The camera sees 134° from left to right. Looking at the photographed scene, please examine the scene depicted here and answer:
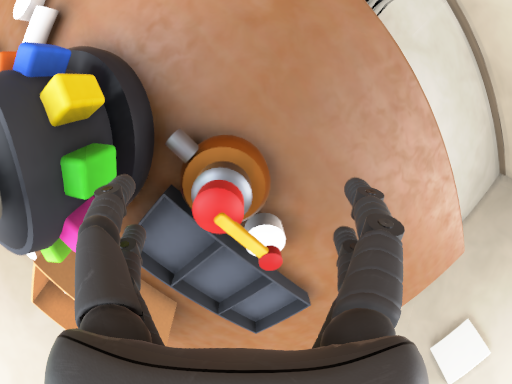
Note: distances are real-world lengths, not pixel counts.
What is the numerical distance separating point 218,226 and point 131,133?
0.507ft

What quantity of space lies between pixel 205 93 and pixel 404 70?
0.978 ft

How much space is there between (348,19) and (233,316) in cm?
56.5

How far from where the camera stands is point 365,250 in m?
0.06

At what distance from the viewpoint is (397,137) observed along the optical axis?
28.8 cm

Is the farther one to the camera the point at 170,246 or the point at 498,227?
the point at 498,227

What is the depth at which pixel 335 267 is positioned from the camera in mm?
389

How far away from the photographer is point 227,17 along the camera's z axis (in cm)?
21.4

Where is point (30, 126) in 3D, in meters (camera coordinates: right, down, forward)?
(-0.178, -0.052, 0.100)

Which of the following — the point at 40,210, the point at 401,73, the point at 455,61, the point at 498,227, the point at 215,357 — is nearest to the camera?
the point at 215,357

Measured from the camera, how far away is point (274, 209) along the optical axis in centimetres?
32.9

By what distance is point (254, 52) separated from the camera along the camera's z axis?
0.776 ft

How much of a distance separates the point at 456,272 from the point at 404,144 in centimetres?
183.5

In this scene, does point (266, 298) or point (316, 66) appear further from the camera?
point (266, 298)

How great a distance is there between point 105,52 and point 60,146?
6.11 inches

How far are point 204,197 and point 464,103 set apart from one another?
1834mm

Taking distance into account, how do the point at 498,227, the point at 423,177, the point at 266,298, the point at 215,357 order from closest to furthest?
the point at 215,357, the point at 423,177, the point at 266,298, the point at 498,227

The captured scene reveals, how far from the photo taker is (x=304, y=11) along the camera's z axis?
21.3 cm

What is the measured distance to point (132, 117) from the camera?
220mm

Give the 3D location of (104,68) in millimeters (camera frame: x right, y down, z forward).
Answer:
(-184, -150, 190)

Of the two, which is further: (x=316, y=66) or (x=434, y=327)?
(x=434, y=327)

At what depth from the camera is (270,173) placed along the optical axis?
1.000 feet

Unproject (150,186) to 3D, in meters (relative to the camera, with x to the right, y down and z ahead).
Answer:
(-0.159, -0.008, 0.304)
